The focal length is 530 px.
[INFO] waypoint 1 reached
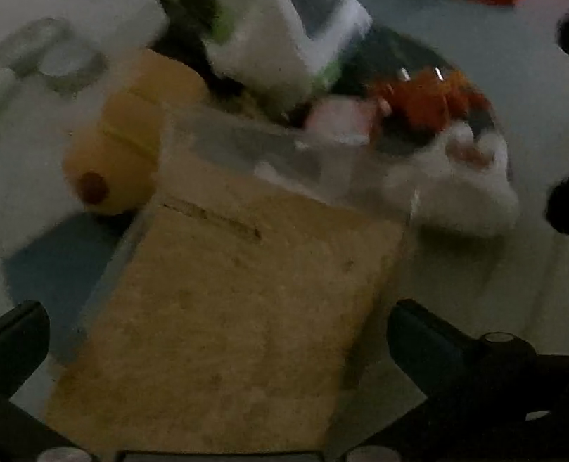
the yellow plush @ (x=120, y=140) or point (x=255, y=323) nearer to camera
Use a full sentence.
Of the yellow plush @ (x=120, y=140) and point (x=255, y=323), the lower depth value goes to point (x=255, y=323).
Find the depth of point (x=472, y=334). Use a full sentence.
Point (x=472, y=334) is at a depth of 0.172 m.
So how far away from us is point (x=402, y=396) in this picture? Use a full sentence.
The scene depth at point (x=402, y=396) is 0.161 m.
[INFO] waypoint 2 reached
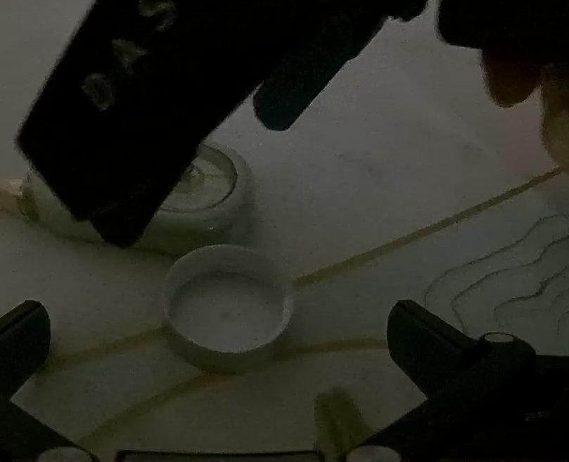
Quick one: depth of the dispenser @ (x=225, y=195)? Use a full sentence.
From the lens, the dispenser @ (x=225, y=195) is about 0.183 m away.
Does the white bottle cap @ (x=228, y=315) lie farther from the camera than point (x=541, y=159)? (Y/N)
N
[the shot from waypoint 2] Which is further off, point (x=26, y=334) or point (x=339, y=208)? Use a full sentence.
Of point (x=26, y=334) and point (x=339, y=208), the more remote from the camera is point (x=339, y=208).
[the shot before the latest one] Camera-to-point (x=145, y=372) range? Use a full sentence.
The distance from the camera to point (x=145, y=372) is 0.123 m.
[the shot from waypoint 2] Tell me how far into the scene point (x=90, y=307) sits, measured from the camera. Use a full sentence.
The distance from the camera to point (x=90, y=307) is 0.157 m.
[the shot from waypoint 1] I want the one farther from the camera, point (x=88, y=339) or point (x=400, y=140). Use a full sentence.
Looking at point (x=88, y=339) and point (x=400, y=140), the one further back is point (x=400, y=140).
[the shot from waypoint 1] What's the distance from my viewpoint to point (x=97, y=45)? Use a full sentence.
Along the camera's viewing axis, point (x=97, y=45) is 0.311 m out.
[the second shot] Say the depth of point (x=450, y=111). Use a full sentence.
Relative to the camera, point (x=450, y=111) sits at a depth of 0.274 m.
